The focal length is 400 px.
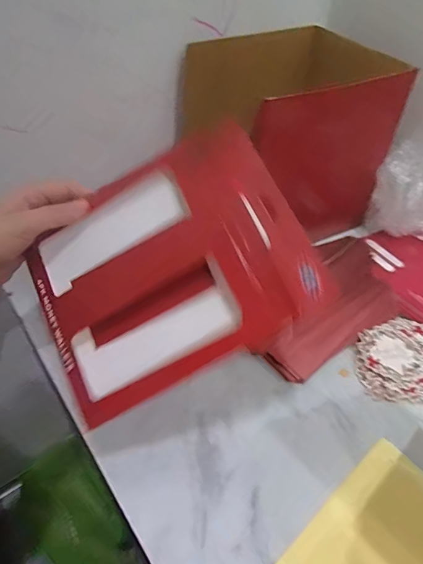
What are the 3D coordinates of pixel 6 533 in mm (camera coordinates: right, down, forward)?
(-413, 506, 810)

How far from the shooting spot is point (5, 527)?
0.81 meters

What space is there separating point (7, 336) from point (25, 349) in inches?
1.89

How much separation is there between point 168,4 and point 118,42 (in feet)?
0.26

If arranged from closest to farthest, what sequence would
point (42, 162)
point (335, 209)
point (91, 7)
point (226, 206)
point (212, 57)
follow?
point (226, 206) < point (91, 7) < point (212, 57) < point (42, 162) < point (335, 209)

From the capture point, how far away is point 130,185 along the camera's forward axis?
0.37 meters

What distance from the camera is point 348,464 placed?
0.40 meters

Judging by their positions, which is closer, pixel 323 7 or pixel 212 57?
pixel 212 57

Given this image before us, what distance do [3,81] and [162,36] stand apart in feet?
0.76

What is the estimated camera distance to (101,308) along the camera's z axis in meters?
0.35

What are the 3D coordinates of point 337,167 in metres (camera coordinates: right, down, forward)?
(0.188, -0.171, 0.599)

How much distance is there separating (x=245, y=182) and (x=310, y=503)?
0.972ft

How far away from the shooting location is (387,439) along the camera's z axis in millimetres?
415

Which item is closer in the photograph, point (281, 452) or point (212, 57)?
point (281, 452)

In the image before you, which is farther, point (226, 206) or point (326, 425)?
point (326, 425)

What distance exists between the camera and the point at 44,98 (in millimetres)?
458

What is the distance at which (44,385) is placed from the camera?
2.599 ft

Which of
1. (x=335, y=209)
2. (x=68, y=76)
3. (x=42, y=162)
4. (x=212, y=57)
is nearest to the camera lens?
(x=68, y=76)

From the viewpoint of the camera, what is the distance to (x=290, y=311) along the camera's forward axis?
0.960 ft

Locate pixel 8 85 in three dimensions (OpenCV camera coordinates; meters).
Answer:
(-0.200, -0.194, 0.397)

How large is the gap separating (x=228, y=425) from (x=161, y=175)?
0.858ft

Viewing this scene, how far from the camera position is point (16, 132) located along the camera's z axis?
49.0 centimetres

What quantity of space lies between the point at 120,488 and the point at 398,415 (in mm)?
296
